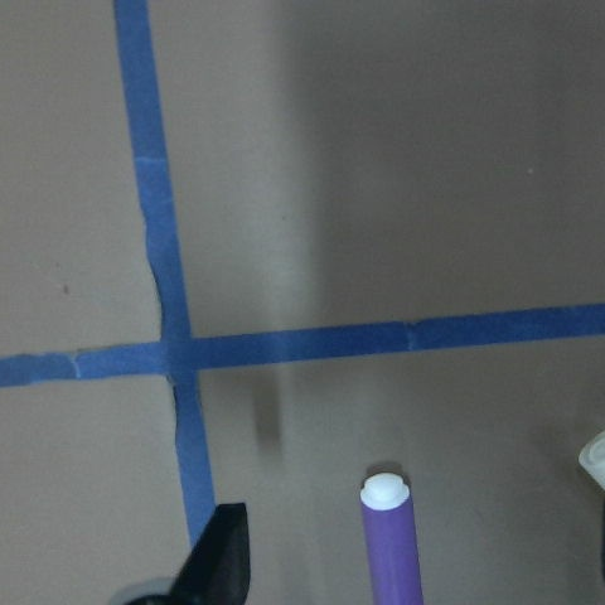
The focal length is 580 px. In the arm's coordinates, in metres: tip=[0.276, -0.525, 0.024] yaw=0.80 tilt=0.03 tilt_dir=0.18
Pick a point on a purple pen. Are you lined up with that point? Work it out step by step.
Purple pen: at (392, 543)
Spot straight below the gripper: (414, 473)
Offset right in the picture ~ -0.007 m
Offset up in the picture ~ -0.020 m
Picture right, in the arm's axes = (cos(yaw), sin(yaw)) = (cos(0.80), sin(0.80)) = (0.697, 0.717)
Picture up, in the arm's axes = (-sin(yaw), cos(yaw)) = (-0.717, 0.697)
Move = offset right * picture right + offset up * picture up = -0.007 * (0.697, 0.717) + (-0.020) * (-0.717, 0.697) = (0.009, -0.019) m
Goal = tip + move = (0.276, -0.525) + (0.009, -0.019) = (0.285, -0.544) m
Distance to move = sqrt(0.009**2 + (-0.019)**2) = 0.021 m
Lined up (within 0.02 m)? 0.021 >= 0.02, so no
